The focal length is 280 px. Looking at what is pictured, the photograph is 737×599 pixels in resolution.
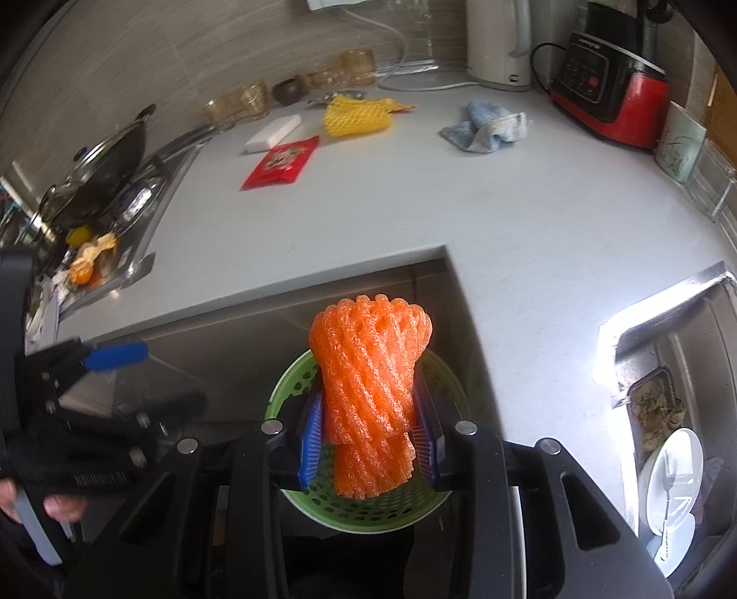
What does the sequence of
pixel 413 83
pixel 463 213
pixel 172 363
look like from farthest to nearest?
pixel 413 83
pixel 172 363
pixel 463 213

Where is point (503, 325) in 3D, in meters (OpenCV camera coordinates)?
(0.102, 0.016, 0.195)

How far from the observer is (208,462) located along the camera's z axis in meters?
0.064

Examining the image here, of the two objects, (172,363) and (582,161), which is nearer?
(582,161)

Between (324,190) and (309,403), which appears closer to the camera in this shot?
(309,403)

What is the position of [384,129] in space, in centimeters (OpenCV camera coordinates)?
(2.5, -26.2, 37.1)

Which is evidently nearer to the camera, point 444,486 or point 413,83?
point 444,486

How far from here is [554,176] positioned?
0.265m

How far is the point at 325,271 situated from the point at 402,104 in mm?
379

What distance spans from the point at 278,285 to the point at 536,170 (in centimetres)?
32.4

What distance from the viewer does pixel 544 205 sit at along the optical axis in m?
0.245

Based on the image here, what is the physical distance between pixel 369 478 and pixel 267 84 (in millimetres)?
777

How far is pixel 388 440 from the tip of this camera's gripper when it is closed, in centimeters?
4.1

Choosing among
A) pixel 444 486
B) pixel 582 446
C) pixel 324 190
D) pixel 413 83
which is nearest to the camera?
pixel 444 486

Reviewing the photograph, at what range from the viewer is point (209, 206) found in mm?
360

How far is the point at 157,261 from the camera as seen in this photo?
0.328 meters

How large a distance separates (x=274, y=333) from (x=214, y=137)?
1.824ft

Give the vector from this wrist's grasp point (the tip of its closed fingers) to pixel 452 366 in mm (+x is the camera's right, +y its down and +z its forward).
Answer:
(117, 51, 248)

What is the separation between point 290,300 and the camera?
0.303 metres

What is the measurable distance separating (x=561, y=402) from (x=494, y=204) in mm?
196

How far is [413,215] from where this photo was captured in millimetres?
265

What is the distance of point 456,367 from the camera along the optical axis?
1.191 ft

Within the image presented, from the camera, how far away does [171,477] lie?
0.164 feet

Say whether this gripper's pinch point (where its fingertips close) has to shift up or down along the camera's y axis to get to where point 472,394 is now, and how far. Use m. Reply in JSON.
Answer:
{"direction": "down", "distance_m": 0.066}

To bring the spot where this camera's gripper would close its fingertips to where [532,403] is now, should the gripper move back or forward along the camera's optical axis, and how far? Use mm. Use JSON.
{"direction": "forward", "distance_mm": 34}

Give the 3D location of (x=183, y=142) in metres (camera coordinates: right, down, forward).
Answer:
(-0.515, -0.448, 0.575)

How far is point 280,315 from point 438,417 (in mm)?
278
